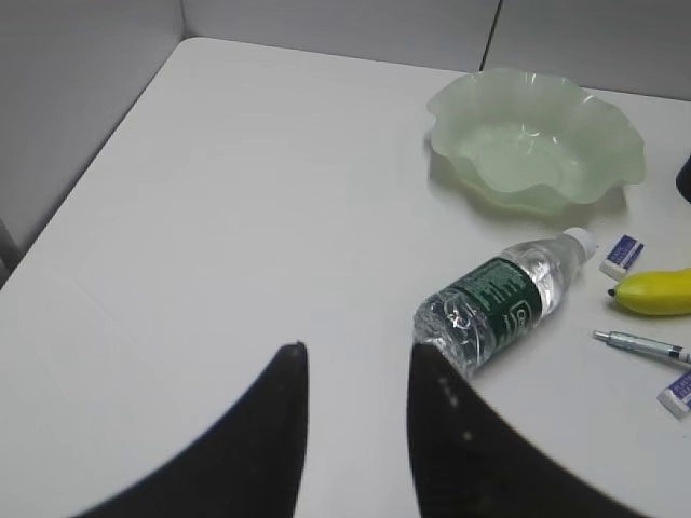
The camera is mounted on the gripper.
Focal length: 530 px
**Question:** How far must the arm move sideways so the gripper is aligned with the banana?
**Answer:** 0.237 m right

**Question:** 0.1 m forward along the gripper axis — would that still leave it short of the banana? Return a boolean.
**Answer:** true

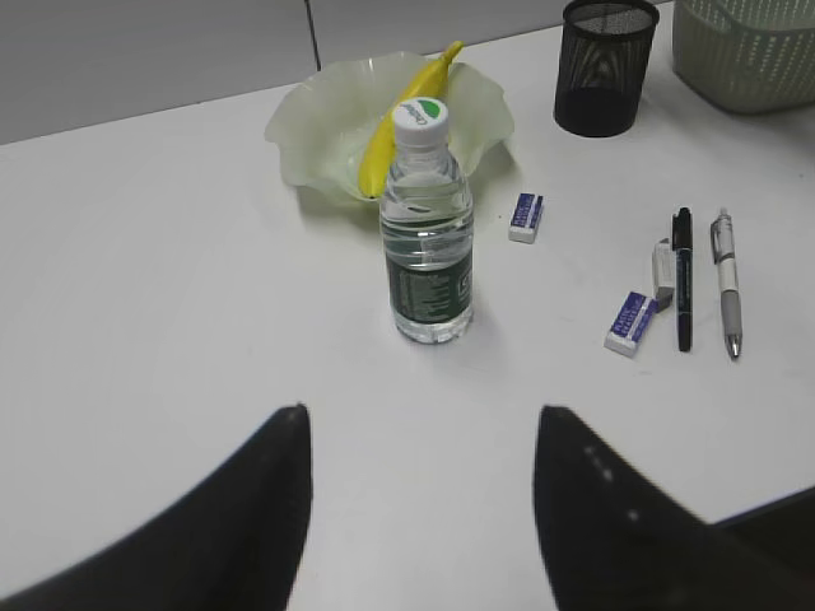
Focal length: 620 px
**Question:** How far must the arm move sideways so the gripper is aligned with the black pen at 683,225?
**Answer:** 0.210 m right

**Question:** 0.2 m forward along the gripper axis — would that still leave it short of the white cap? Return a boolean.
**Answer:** true

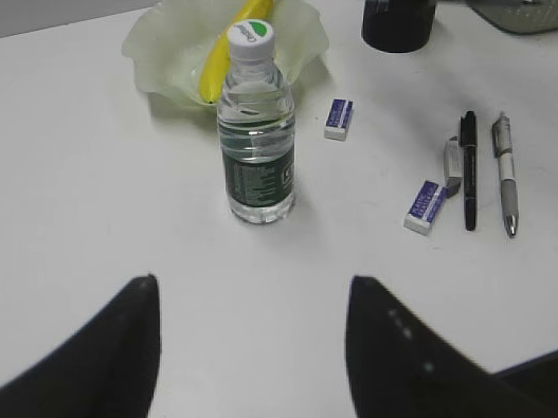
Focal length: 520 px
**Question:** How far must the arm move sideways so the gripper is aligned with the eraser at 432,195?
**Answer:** 0.157 m right

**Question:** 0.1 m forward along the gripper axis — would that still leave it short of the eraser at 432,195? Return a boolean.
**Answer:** true

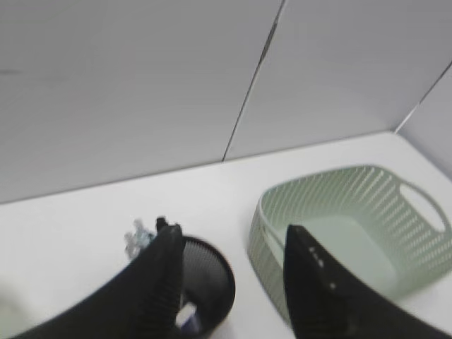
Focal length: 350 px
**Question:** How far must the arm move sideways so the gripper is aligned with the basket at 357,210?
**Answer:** 0.174 m right

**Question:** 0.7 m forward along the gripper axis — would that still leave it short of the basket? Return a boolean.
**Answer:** false

